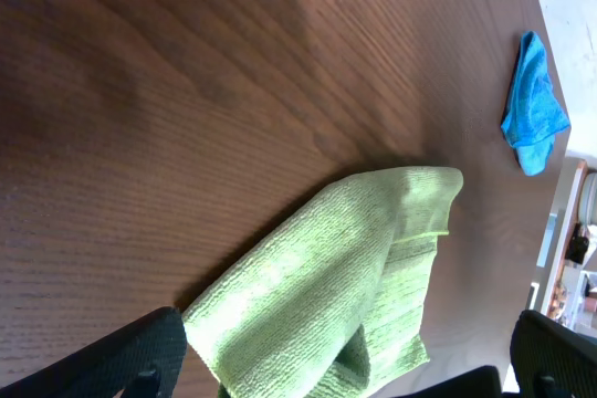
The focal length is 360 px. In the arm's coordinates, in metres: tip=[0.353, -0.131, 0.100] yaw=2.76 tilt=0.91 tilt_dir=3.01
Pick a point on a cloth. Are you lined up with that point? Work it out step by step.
Cloth: pixel (303, 322)
Going straight down, the gripper lands at: (151, 232)
Gap right in the picture ≈ 0.056 m
Gap up in the picture ≈ -0.058 m
Picture right, in the arm's axes = (cos(yaw), sin(yaw)) = (cos(2.76), sin(2.76)) = (-0.928, 0.372)
Picture up, in the arm's axes = (-sin(yaw), cos(yaw)) = (-0.372, -0.928)
Move = gap right × picture right + gap up × picture up = 0.056 × (-0.928, 0.372) + (-0.058) × (-0.372, -0.928) = (-0.030, 0.075) m
Target = tip + move = (0.353, -0.131) + (-0.030, 0.075) = (0.323, -0.056) m
Distance to move = √((-0.030)² + 0.075²) = 0.081 m
Lined up (within 0.02 m)? 0.081 ≥ 0.02, so no
